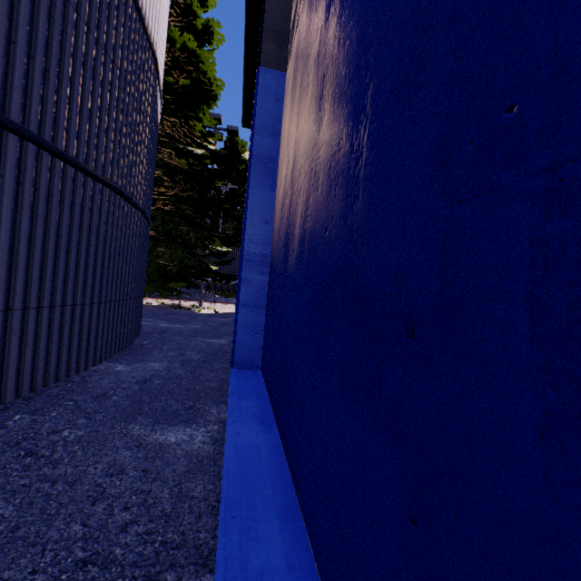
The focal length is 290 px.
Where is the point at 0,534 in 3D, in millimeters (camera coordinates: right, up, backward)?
(-1544, -1298, -1547)

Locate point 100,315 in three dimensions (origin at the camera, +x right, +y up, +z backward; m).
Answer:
(-2.93, -0.39, -4.48)

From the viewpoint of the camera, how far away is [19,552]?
1.46 metres

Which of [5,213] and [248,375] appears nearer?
[5,213]

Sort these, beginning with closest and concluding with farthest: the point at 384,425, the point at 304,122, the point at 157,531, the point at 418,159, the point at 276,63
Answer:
the point at 418,159 < the point at 384,425 < the point at 157,531 < the point at 304,122 < the point at 276,63

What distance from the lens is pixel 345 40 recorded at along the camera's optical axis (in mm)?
1753

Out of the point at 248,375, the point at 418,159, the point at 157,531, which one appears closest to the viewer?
the point at 418,159

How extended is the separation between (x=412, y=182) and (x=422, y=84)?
1.00ft

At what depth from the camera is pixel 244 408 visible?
3.29m

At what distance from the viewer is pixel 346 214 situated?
1.48m

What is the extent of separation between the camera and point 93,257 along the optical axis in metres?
4.21

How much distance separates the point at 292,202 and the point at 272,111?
8.88 feet

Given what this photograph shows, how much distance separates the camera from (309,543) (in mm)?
1604

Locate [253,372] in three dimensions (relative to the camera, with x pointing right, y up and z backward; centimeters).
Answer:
(-60, -133, -471)

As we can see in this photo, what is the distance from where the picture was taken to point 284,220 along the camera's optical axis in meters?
3.63

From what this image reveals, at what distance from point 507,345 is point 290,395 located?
203cm

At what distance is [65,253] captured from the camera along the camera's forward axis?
144 inches

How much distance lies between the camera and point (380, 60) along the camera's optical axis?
1229 millimetres

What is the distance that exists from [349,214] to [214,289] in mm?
20875

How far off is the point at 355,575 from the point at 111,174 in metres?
5.31

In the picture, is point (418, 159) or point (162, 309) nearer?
point (418, 159)

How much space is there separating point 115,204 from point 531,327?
5469 mm

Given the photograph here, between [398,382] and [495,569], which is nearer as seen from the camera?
[495,569]
